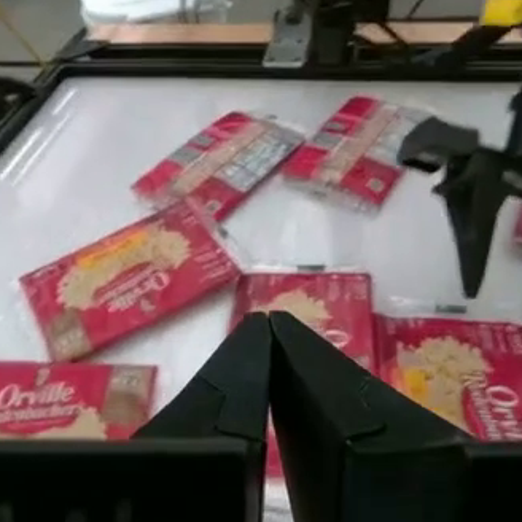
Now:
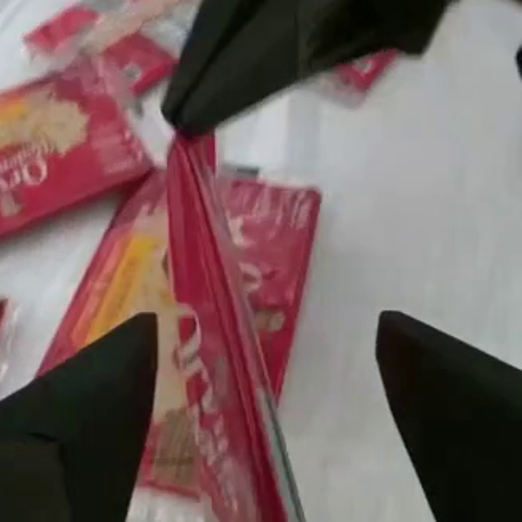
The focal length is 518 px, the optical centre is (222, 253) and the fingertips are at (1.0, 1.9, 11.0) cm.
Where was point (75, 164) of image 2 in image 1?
[185, 274]
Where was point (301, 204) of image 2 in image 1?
[360, 284]
